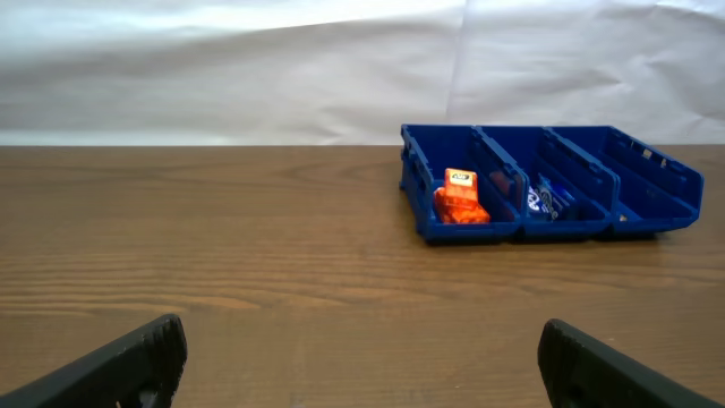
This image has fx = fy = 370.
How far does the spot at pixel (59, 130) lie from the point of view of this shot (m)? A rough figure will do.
0.57 metres
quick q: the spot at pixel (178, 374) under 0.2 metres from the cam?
Yes
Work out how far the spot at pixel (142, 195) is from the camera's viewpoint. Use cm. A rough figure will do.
46 centimetres
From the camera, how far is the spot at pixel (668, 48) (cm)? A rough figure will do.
58 centimetres
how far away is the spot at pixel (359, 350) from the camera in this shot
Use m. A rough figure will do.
0.28 metres
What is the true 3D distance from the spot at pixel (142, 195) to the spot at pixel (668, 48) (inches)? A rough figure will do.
32 inches
